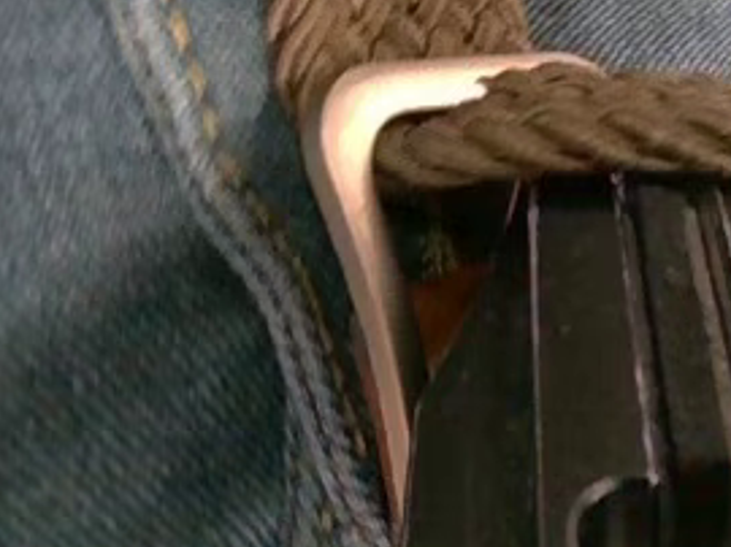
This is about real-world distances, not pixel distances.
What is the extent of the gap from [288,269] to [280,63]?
1.8 cm

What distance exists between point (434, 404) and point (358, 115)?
31 millimetres

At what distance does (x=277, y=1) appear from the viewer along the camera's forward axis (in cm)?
9.1

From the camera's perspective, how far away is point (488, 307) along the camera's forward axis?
73 millimetres

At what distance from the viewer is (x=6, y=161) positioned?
84 millimetres

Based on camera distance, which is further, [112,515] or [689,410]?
[112,515]

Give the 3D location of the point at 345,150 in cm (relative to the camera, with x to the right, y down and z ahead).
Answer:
(-0.1, -1.0, 8.9)

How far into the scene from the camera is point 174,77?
0.09m

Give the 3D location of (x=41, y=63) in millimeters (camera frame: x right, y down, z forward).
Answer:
(-24, -16, 84)

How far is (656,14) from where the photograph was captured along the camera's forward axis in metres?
0.12

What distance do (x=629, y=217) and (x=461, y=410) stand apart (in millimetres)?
22

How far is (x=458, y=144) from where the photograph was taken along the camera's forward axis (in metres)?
0.09

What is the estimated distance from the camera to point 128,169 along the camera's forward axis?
0.09 meters

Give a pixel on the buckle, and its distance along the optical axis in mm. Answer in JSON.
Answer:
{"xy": [364, 188], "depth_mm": 90}

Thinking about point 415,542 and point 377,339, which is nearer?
point 415,542

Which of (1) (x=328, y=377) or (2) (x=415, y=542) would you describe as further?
(1) (x=328, y=377)

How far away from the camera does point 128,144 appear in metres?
0.09

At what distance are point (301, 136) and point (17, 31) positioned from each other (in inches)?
0.91
